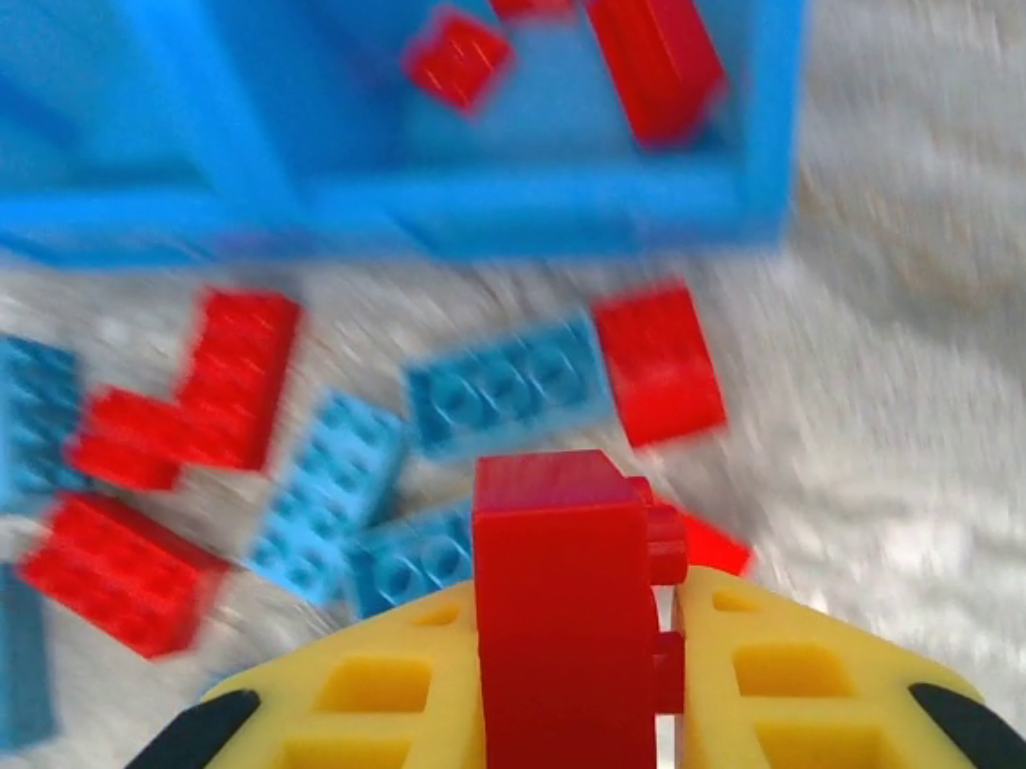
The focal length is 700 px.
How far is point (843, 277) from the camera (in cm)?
22.9
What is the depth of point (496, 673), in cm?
7.4
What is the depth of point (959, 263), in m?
0.223
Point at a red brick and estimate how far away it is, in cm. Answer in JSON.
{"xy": [555, 536], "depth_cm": 7.2}
